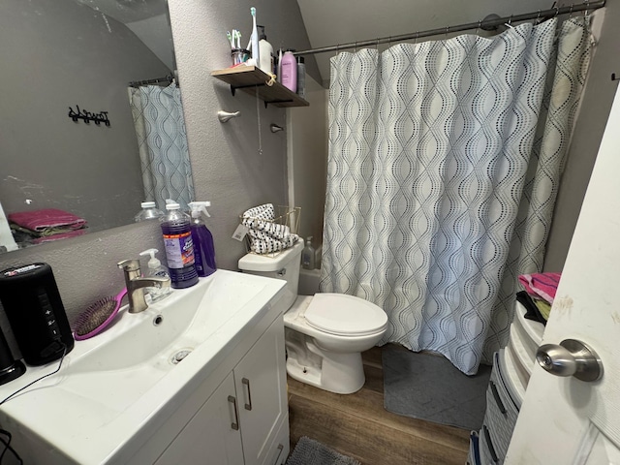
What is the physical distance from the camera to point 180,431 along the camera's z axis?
1.59 feet

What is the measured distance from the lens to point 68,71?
1.93 feet

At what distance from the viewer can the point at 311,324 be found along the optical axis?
126cm

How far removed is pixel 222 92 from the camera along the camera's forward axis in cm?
104

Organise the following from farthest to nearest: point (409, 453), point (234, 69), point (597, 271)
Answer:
1. point (409, 453)
2. point (234, 69)
3. point (597, 271)

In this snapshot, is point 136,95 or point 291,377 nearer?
point 136,95

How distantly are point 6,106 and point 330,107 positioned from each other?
4.25 feet

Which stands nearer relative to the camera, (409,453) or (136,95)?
(136,95)

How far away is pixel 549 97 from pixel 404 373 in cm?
160

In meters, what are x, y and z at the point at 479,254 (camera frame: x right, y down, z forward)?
(0.91, 0.12, 1.35)

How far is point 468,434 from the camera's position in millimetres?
1176

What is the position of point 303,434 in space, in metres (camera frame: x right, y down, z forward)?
(-0.03, 0.96, 1.18)

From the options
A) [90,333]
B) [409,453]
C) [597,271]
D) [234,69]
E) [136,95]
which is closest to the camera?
[597,271]

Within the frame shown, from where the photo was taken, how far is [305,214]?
1.98 meters

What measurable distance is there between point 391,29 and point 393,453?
2.33 meters

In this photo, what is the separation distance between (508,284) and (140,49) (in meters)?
1.93

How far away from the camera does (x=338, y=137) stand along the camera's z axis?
146 centimetres

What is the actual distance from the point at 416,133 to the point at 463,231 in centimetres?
59

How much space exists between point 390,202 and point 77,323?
54.2 inches

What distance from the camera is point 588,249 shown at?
377mm

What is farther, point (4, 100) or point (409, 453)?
point (409, 453)

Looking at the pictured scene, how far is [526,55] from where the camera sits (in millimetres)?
1119

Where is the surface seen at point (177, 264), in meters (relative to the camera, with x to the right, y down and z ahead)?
(-0.43, 0.10, 0.80)
